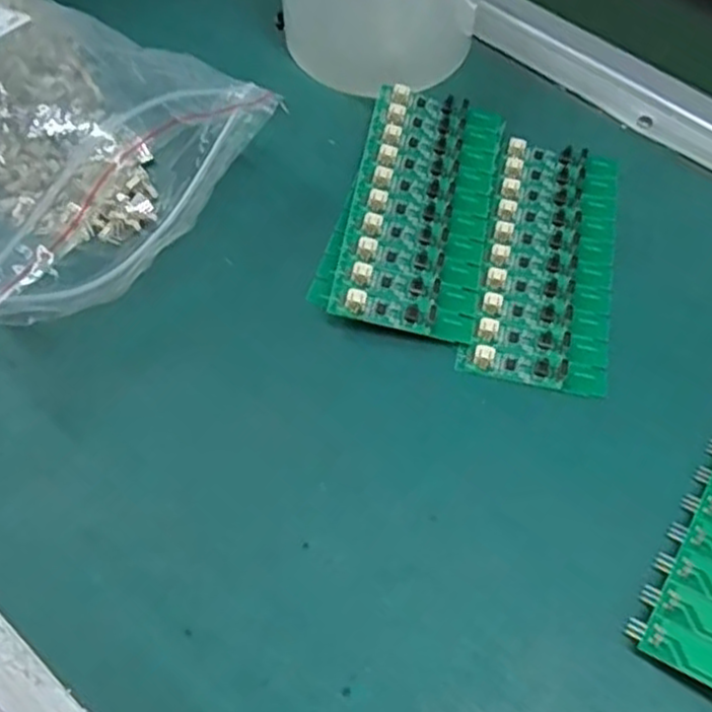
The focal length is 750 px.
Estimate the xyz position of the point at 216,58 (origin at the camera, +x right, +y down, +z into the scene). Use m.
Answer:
(-0.079, -0.169, 0.425)

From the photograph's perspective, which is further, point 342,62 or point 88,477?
point 342,62

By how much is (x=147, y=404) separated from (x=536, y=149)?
9.11 inches

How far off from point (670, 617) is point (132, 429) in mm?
211

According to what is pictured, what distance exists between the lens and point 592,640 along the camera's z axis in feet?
0.87

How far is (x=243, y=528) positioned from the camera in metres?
0.28

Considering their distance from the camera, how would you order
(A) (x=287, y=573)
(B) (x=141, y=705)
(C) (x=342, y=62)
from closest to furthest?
(B) (x=141, y=705), (A) (x=287, y=573), (C) (x=342, y=62)

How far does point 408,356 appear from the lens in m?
0.33

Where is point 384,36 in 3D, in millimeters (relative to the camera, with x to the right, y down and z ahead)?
(15, -165, 387)

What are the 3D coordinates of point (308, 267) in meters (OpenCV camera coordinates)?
(-0.021, -0.040, 0.341)

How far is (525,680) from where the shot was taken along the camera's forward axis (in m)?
0.26

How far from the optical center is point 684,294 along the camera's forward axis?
34.5 cm

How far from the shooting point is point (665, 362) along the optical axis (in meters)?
0.33

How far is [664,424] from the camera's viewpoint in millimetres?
309

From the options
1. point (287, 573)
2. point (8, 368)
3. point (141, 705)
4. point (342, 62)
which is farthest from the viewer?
point (342, 62)

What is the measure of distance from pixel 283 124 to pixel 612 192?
17.0 cm

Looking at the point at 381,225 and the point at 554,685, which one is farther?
the point at 381,225

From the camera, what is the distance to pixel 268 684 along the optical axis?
255 millimetres

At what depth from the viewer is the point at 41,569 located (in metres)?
0.28

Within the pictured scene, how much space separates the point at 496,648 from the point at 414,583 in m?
0.04

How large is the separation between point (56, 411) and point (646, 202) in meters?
0.29

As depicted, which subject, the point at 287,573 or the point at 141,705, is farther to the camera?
the point at 287,573

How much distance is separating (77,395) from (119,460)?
36 mm
